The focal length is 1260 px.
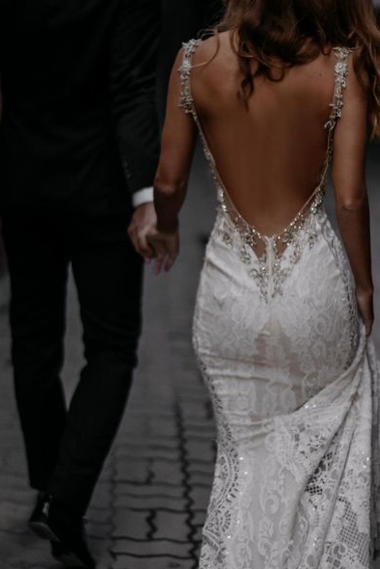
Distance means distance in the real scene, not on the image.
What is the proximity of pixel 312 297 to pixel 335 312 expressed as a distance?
66 millimetres

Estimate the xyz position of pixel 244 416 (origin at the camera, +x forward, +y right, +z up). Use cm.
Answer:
(282, 12, -29)

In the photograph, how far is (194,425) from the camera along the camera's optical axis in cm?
497

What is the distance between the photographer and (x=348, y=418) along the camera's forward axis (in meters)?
2.79

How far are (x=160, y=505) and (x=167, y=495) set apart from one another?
98mm

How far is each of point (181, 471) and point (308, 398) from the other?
1.79 metres

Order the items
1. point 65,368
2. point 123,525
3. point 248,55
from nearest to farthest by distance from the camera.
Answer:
point 248,55 < point 123,525 < point 65,368

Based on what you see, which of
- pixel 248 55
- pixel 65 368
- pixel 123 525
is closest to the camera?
pixel 248 55

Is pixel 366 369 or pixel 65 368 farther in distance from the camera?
pixel 65 368

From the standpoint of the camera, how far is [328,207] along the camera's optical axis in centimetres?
889

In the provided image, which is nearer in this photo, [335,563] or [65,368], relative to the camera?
[335,563]

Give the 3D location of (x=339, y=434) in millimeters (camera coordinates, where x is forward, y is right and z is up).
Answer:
(2762, 327, -329)

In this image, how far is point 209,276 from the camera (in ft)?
9.35

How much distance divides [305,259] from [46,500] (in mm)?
1312

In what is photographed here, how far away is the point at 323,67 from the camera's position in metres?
2.62

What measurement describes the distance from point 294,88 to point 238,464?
84 cm

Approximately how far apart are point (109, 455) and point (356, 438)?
6.63 ft

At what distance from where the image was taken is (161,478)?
4.45m

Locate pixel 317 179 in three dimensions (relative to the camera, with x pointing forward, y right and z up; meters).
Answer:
(2.74, 0.28, 0.23)

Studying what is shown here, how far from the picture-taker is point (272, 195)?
272 cm

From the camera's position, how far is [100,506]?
420cm

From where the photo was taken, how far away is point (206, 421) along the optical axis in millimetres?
5010

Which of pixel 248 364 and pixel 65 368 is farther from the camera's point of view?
pixel 65 368
